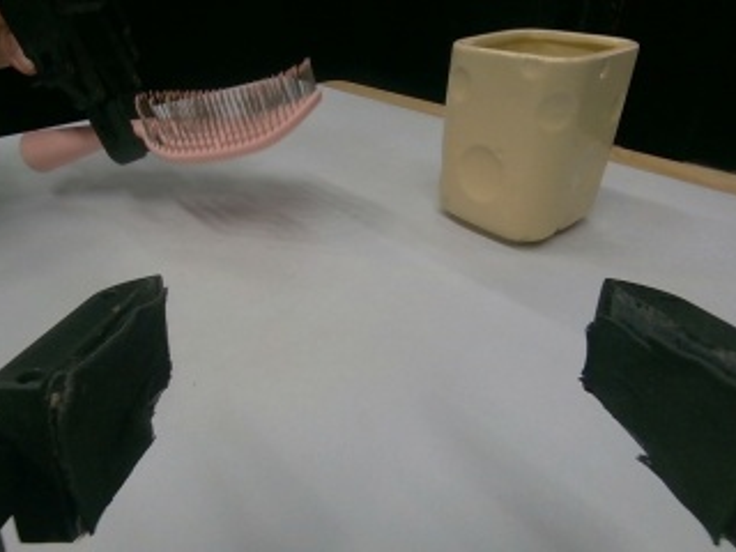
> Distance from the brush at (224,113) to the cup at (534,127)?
18cm
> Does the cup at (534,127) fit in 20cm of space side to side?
Yes
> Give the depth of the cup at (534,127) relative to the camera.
26cm
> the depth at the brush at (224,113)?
31cm
